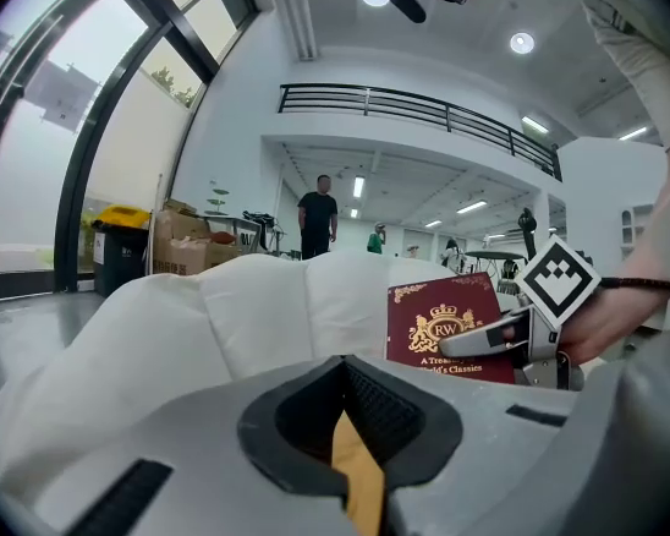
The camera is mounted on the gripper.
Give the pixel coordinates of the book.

<448, 329>

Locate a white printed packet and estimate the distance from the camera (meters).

Not found.

